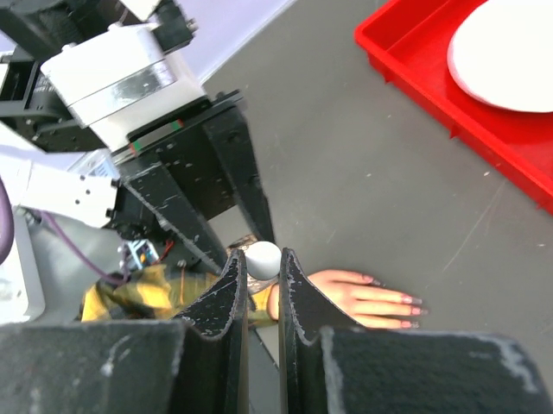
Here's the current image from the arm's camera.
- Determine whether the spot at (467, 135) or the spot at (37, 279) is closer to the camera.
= spot at (467, 135)
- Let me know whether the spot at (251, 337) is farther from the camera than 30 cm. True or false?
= true
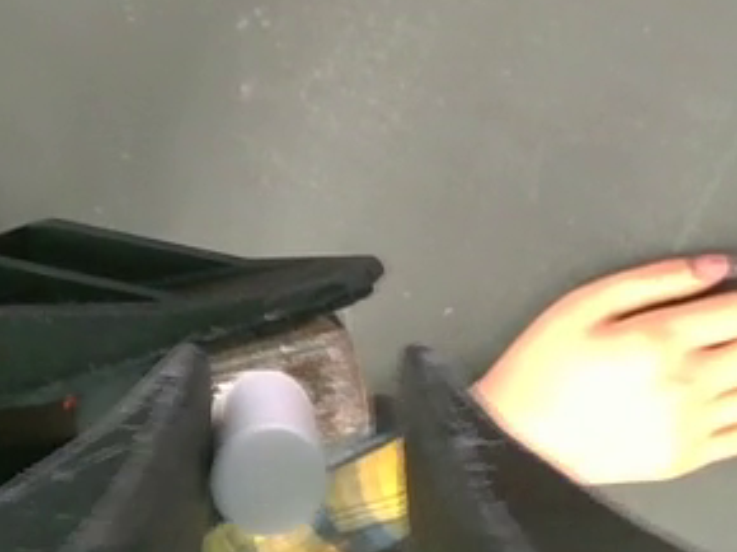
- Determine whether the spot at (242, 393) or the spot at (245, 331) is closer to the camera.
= spot at (242, 393)
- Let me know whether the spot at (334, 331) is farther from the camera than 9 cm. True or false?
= true
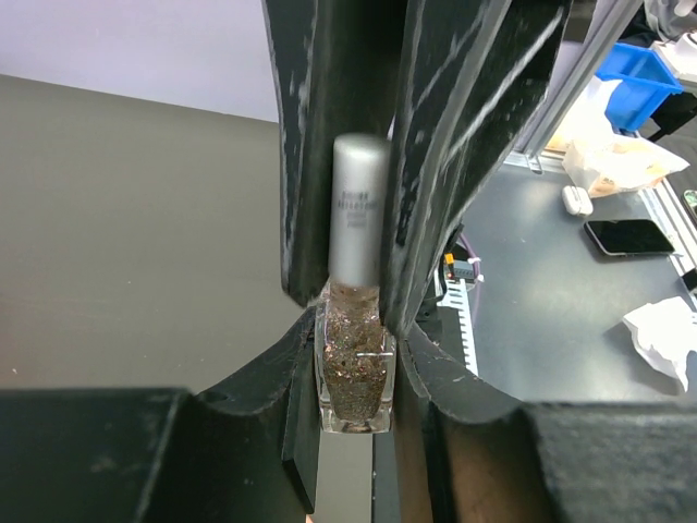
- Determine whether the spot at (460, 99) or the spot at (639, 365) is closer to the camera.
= spot at (460, 99)
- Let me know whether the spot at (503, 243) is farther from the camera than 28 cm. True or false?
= true
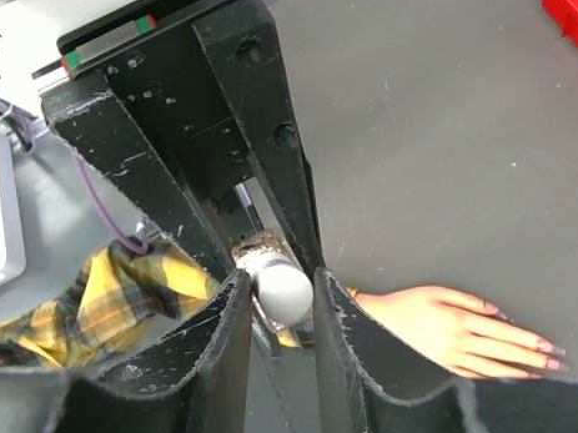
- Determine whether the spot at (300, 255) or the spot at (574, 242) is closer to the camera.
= spot at (300, 255)
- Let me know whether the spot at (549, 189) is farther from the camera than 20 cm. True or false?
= true
